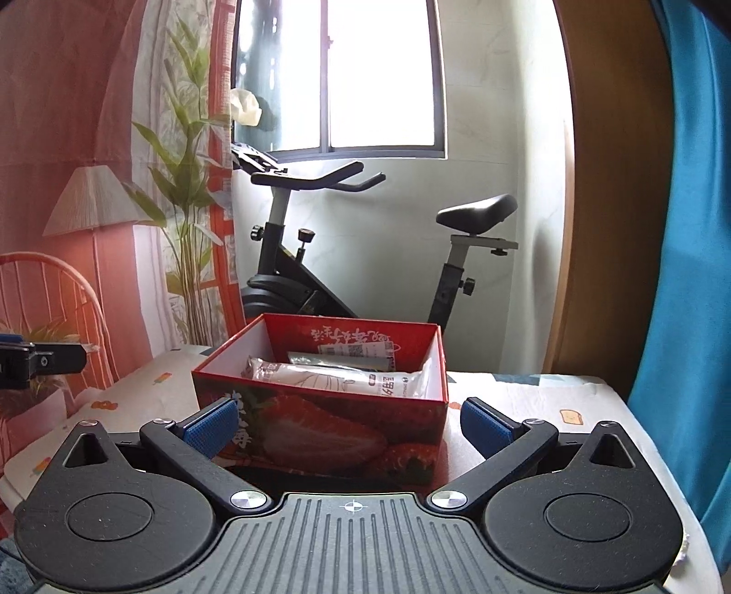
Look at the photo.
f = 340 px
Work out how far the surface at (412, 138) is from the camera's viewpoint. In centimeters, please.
Close to 126.5 centimeters.
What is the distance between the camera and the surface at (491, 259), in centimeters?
Around 118.1 centimeters.
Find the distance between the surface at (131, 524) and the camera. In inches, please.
1.7 inches from the camera.
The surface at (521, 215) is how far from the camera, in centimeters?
Around 102.1 centimeters.
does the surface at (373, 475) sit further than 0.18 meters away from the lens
yes
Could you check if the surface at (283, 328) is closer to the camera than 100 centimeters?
yes
